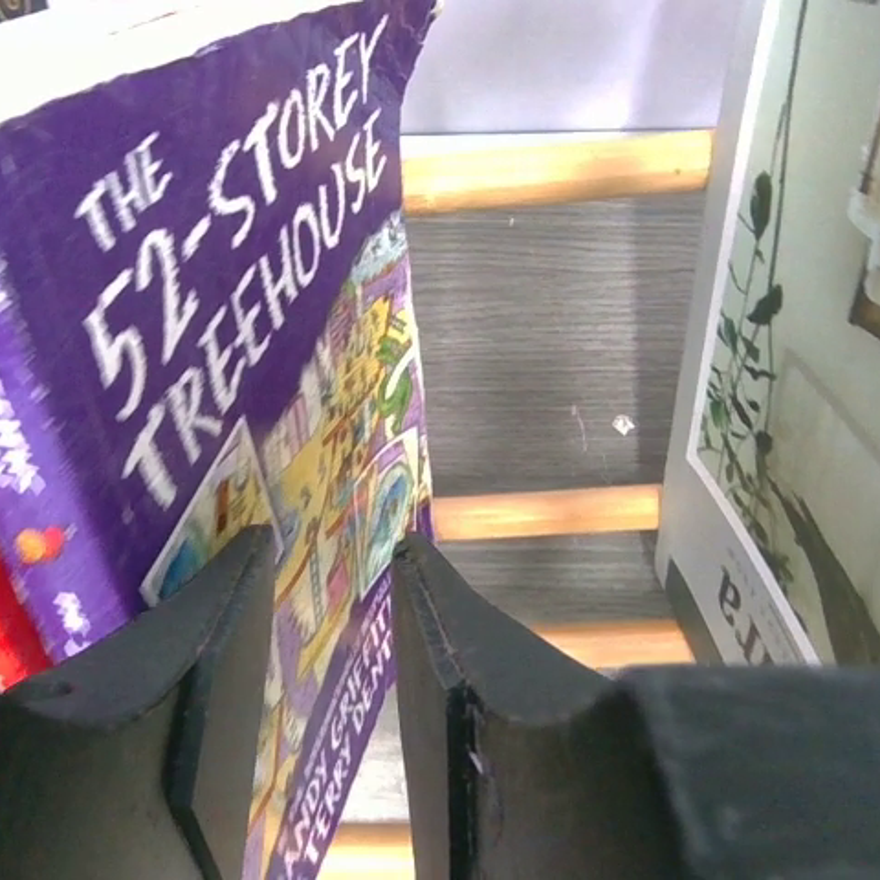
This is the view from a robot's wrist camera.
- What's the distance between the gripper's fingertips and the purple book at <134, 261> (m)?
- I'd put it at 0.066 m.
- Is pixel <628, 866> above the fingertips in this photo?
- No.
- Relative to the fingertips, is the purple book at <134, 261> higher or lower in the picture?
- The purple book at <134, 261> is higher in the picture.
